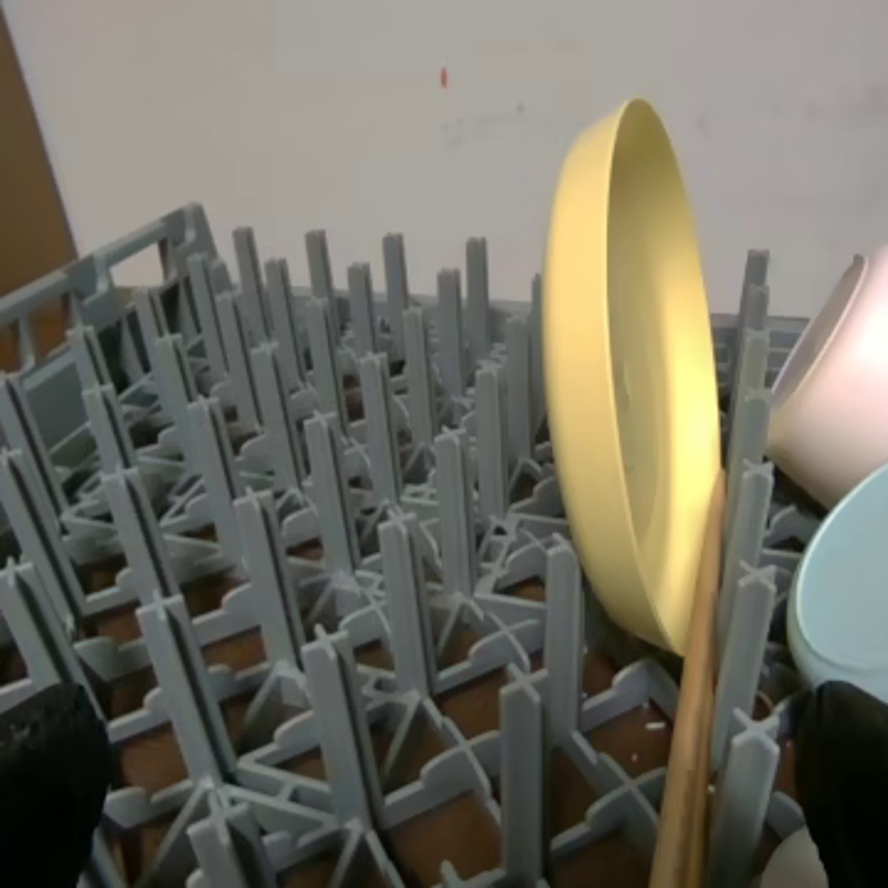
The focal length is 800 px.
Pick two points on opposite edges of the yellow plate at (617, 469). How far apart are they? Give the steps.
Real size ≈ 15.7 cm
Opposite edges: (606, 119), (654, 642)
Size in pixels = sqrt((654 - 606)^2 + (642 - 119)^2) = 525 px
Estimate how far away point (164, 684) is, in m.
0.243
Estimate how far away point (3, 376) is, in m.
0.392
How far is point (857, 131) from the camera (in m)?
0.519
